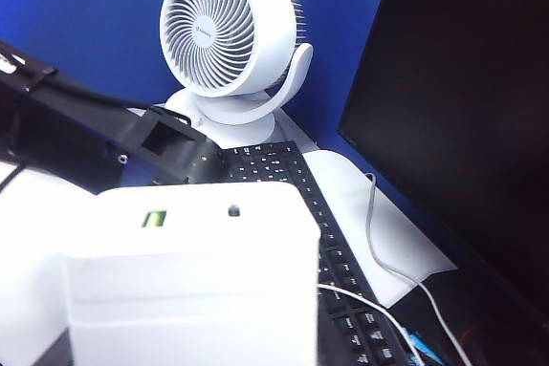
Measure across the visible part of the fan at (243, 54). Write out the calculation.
Physical size ≈ 23.4 cm
Endpoints: (164, 54), (311, 54)
Apparent size = 311 − 164 = 147 px
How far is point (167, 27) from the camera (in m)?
0.68
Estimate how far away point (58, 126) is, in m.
0.24
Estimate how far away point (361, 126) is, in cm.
54.1
